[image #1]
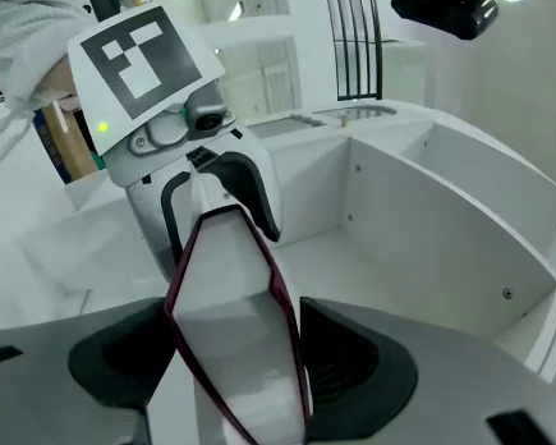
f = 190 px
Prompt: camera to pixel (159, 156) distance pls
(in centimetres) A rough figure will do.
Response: 11

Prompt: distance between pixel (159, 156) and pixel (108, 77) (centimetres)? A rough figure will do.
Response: 6

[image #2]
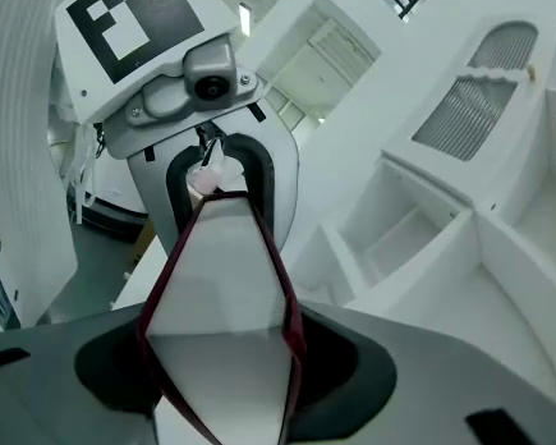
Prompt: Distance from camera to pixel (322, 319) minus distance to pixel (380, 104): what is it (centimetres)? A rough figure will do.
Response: -99

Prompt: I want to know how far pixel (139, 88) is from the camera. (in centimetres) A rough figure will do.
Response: 7

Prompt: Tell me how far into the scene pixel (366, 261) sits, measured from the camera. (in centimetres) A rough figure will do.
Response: 63

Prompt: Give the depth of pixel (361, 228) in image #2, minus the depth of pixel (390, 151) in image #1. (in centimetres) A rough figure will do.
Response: 30

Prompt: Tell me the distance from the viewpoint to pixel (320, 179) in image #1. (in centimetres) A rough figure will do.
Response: 41

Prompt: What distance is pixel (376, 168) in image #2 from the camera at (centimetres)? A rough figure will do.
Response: 50

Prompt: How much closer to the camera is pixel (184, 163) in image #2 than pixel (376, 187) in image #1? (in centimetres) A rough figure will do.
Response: 25

